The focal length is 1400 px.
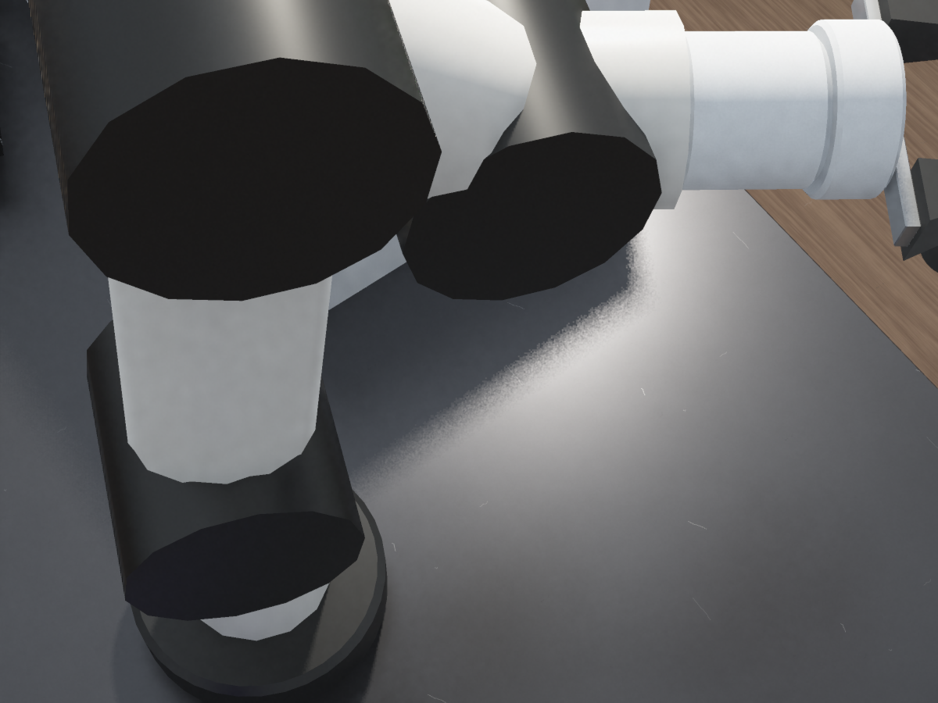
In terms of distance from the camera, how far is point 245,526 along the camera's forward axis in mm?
545

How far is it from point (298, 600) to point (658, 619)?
196 millimetres

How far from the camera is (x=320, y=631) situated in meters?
0.702

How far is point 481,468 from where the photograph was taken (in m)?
0.788

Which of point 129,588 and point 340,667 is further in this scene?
point 340,667

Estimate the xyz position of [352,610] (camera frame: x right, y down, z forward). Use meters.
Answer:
(-0.059, 0.131, 0.708)

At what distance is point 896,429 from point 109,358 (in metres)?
0.453

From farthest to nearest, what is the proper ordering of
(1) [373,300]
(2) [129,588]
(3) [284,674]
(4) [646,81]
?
(1) [373,300] > (3) [284,674] > (2) [129,588] > (4) [646,81]

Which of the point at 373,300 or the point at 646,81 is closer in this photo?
the point at 646,81

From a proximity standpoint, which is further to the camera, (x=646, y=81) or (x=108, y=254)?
(x=646, y=81)

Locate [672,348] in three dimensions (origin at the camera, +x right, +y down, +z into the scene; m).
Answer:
(0.120, -0.002, 0.829)

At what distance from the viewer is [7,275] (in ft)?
2.784

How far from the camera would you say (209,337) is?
0.458 metres

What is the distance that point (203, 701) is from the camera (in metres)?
0.714

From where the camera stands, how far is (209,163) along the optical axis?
357mm

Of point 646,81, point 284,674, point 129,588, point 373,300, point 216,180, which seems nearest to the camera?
point 216,180

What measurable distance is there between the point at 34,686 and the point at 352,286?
0.938ft

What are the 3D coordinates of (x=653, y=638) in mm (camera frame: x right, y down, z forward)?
(97, 151, 739)

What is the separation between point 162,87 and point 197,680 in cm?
42.9

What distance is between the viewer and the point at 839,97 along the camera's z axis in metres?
0.518

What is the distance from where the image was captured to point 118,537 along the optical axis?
567mm

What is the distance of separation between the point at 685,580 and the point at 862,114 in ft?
1.049

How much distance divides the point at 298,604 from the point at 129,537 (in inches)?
5.79
